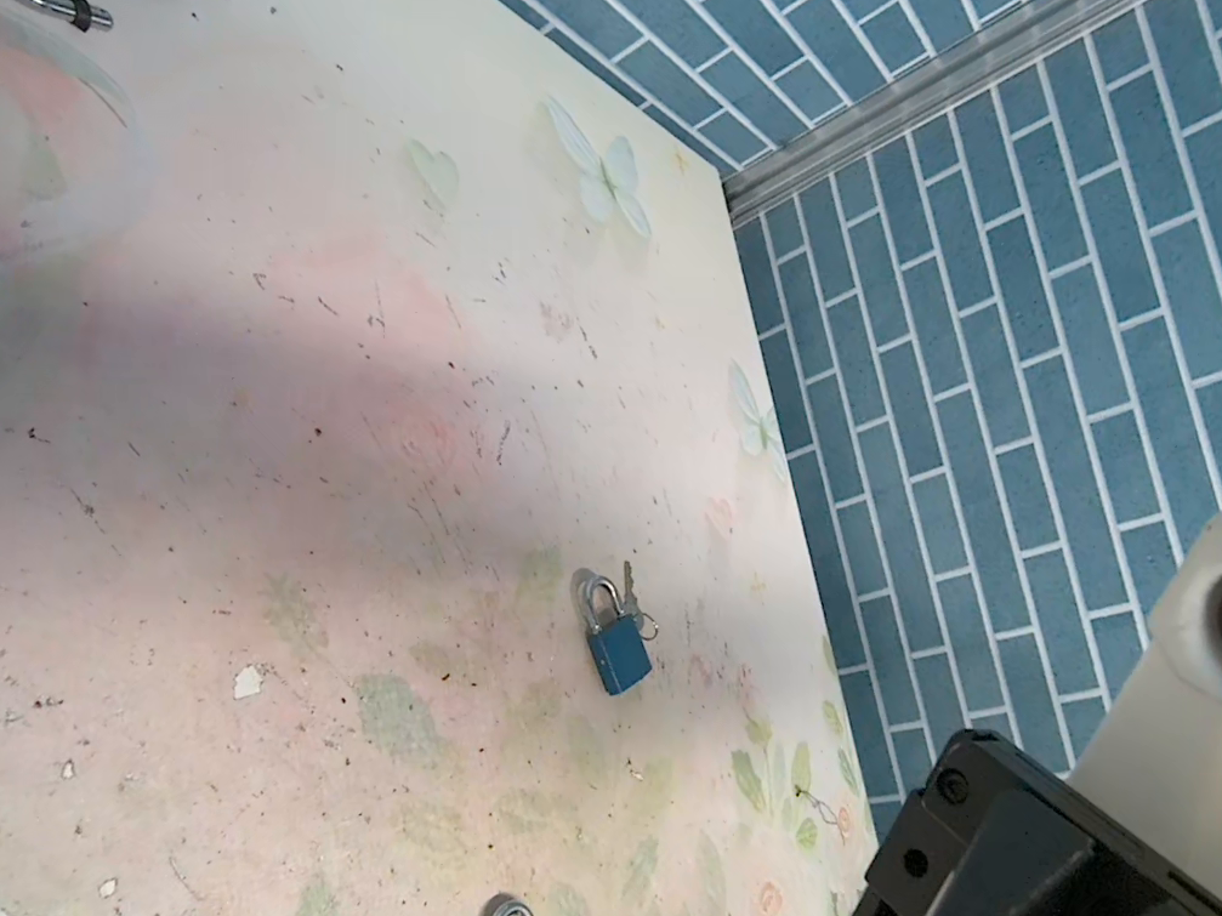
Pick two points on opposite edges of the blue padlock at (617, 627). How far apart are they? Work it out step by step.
Actual size ~ 6.4 cm
Edges: (596, 576), (640, 680)
Size in pixels = sqrt((640 - 596)**2 + (680 - 576)**2) = 113 px
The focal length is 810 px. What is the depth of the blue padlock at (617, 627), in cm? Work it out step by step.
Distance = focal length * actual size / size in pixels = 810 * 6.4 / 113 = 45.9 cm
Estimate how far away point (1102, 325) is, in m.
0.705
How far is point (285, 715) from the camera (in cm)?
31.1
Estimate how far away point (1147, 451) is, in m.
0.692
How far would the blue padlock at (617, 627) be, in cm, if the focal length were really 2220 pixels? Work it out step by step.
Distance = focal length * actual size / size in pixels = 2220 * 6.4 / 113 = 125.7 cm
